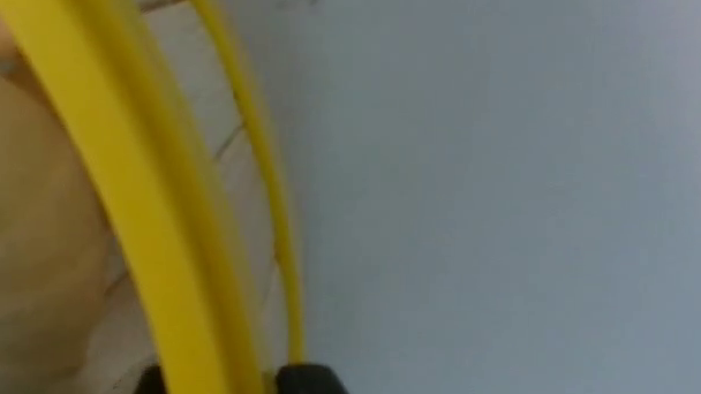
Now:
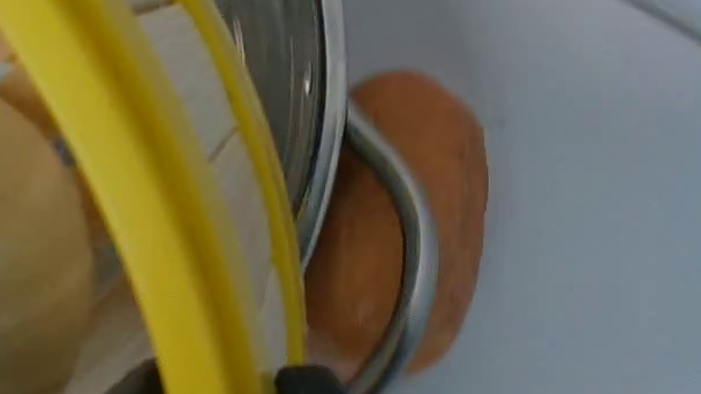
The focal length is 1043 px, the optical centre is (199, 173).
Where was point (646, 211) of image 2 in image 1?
out of view
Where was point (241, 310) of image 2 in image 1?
moved
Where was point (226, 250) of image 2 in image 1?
moved
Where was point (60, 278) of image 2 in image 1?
moved
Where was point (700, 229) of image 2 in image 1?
out of view
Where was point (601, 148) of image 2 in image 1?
out of view
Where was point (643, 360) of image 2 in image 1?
out of view
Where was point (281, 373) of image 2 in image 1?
on the gripper
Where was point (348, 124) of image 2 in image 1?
out of view
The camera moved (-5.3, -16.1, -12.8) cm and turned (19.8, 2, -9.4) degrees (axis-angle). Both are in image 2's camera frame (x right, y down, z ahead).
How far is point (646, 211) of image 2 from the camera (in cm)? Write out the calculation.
In image 1: out of view, so can't triangulate
Estimated depth ≈ 33.4 cm
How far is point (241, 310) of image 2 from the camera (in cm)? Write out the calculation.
In image 1: it moved, so can't triangulate
Estimated depth ≈ 9.2 cm
